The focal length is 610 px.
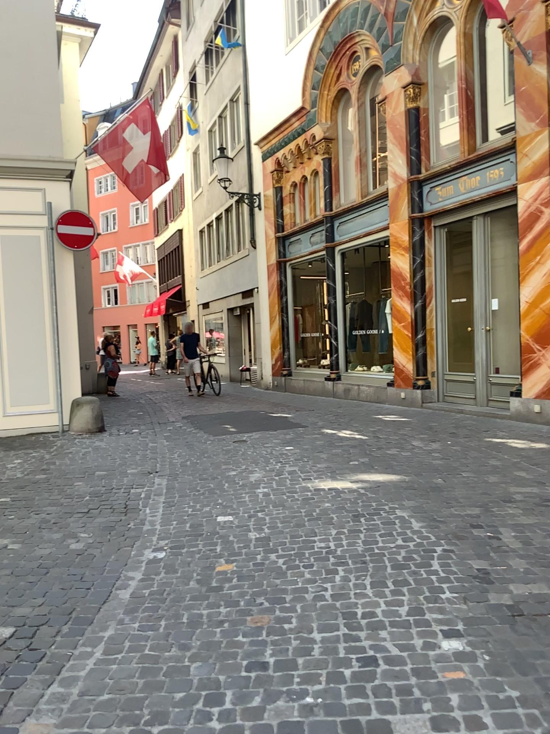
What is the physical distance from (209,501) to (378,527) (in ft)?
4.62

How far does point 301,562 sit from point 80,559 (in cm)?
133

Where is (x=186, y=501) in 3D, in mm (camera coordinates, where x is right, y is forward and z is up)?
(-698, 4734, -1062)

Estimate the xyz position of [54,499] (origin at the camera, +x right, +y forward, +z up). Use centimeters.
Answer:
(-179, 493, -108)

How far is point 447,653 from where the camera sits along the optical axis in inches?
95.3

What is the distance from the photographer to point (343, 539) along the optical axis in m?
3.77

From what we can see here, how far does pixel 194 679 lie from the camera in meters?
2.34

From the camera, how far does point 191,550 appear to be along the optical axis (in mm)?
3719

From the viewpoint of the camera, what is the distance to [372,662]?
7.82ft

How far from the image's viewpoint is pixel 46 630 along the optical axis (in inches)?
111

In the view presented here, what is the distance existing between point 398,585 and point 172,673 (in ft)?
4.02

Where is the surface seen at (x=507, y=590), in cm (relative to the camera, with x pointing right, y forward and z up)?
(112, 295, -109)

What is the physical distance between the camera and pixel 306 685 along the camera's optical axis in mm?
2248

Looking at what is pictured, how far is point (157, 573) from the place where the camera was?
134 inches

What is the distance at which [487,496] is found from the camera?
14.7ft
